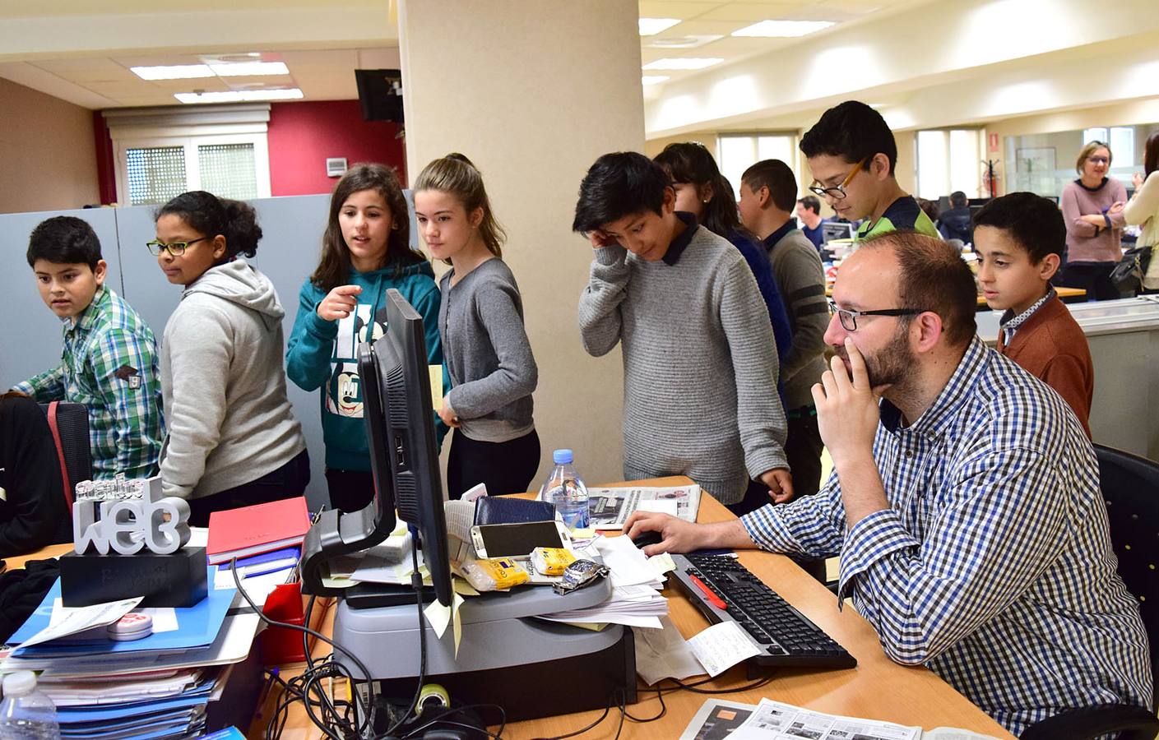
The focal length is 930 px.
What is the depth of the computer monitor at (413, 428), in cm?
110.8
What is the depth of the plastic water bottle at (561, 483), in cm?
205.1
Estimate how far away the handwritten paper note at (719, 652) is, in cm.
137.2
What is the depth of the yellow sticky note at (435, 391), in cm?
198.2
